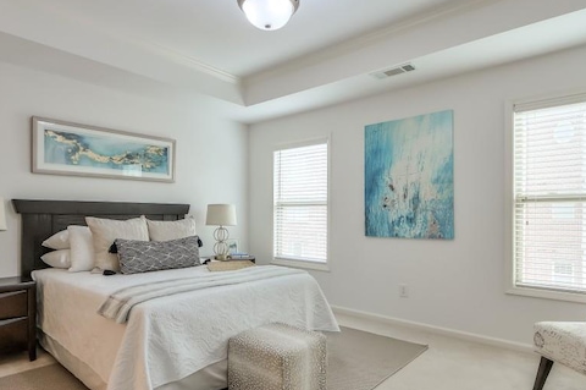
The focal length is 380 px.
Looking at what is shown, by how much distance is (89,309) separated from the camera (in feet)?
7.68

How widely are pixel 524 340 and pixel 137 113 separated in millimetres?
4304

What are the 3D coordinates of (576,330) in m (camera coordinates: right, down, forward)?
(1.68, 0.80, 2.24)

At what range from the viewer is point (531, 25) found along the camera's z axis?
2692mm

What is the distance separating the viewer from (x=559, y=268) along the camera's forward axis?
305 cm

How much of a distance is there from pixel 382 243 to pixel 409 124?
126 centimetres

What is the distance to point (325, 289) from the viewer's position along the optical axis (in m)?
4.56

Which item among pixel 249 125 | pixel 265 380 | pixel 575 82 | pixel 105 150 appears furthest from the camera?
pixel 249 125

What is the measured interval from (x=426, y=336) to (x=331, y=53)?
2.81 m

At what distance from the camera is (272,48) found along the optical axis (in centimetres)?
364

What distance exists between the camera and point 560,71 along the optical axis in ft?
10.2

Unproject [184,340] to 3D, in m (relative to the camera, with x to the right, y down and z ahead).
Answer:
(-0.61, 0.83, 2.12)

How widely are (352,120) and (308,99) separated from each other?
0.55 m

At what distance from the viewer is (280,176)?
16.8ft

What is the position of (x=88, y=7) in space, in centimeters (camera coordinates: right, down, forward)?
(-154, -139, 294)

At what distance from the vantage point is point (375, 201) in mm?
4133

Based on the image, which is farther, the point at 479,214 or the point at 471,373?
the point at 479,214

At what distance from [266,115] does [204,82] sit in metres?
1.07

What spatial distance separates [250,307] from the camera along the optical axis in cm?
253

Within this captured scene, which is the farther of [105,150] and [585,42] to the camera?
[105,150]

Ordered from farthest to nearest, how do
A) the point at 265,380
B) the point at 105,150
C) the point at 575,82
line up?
the point at 105,150 → the point at 575,82 → the point at 265,380

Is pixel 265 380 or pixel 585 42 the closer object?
pixel 265 380

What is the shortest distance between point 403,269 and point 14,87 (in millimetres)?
3974
